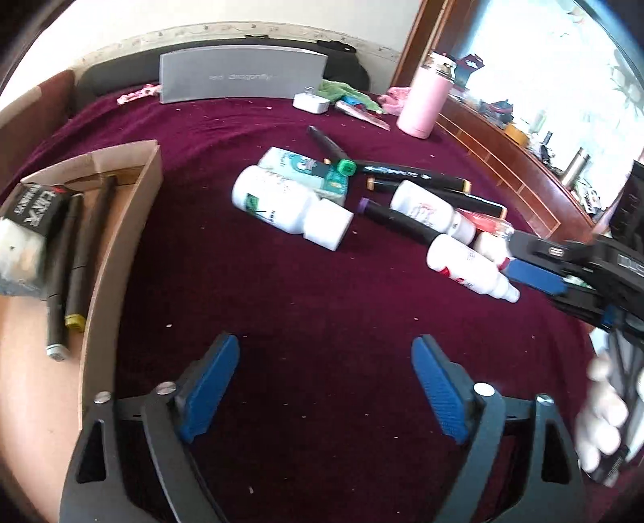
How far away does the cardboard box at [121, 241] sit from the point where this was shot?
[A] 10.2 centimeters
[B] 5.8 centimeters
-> A
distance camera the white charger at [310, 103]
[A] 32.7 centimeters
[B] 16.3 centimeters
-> A
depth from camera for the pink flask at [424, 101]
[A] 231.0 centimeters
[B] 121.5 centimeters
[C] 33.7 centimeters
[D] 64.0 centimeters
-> C
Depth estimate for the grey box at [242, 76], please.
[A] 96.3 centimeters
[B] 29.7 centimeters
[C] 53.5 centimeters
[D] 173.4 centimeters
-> B
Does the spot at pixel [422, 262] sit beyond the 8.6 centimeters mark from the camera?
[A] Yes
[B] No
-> A
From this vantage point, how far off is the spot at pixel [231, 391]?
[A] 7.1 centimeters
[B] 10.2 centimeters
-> B
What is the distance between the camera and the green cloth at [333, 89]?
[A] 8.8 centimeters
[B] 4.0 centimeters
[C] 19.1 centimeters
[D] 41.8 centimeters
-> D
